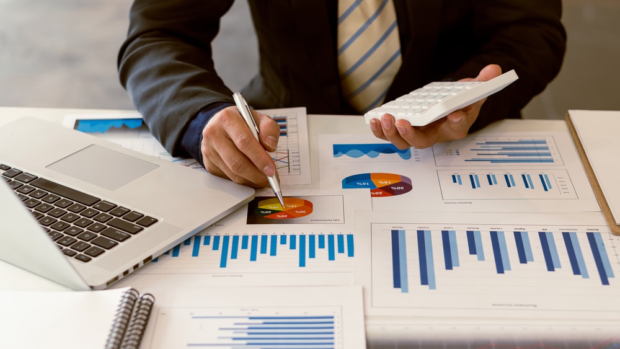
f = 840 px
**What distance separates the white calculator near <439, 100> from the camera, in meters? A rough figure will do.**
0.86 m from the camera.

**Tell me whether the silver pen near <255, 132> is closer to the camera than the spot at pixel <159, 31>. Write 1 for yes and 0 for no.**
1

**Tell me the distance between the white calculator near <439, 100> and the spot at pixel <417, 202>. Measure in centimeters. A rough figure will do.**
Estimated: 11 cm.

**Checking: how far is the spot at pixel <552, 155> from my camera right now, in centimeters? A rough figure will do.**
The depth is 94 cm.

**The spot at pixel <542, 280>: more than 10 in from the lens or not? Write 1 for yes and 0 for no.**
1

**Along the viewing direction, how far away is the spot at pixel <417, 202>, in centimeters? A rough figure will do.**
88 cm or so.

